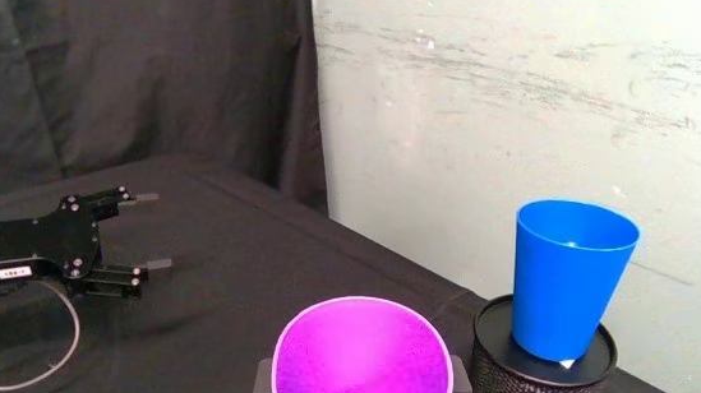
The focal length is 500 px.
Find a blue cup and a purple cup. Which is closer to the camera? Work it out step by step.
Blue cup: at (586, 259), depth ≈ 25.5 cm
Purple cup: at (363, 365), depth ≈ 17.2 cm
Depths: 17.2 < 25.5
Closer: purple cup
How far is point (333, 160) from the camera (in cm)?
108.0
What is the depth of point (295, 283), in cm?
53.5
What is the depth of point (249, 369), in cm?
42.4
